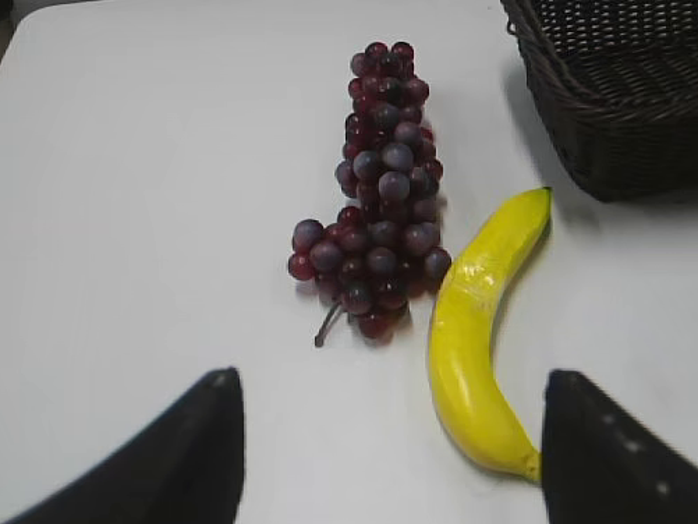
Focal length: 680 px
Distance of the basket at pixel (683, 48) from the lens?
19.1 in
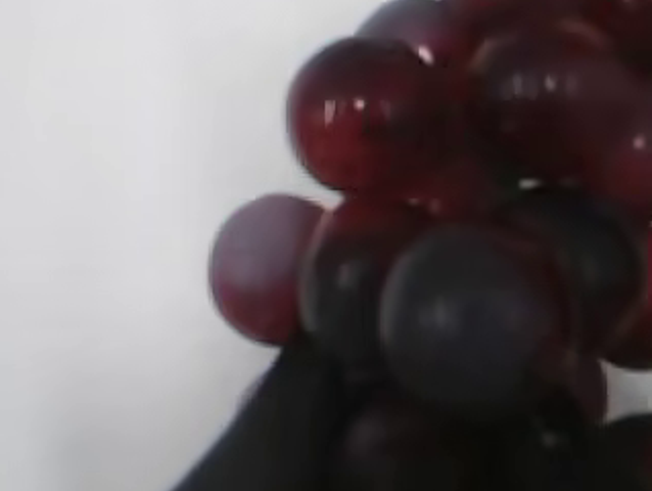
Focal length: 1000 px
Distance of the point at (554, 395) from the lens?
3.9 in
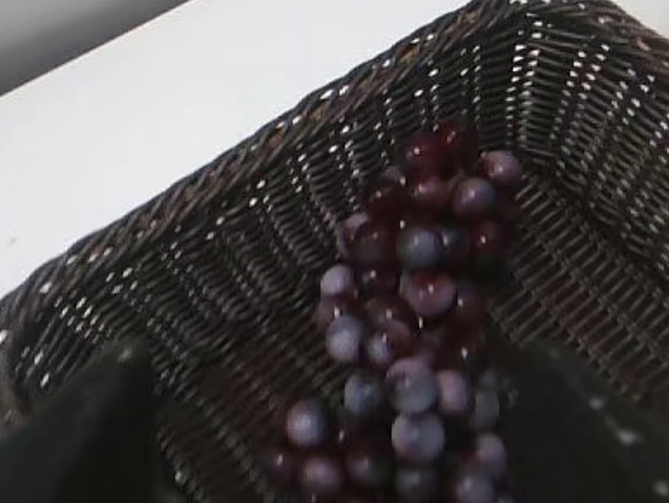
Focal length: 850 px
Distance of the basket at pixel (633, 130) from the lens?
14.2 in
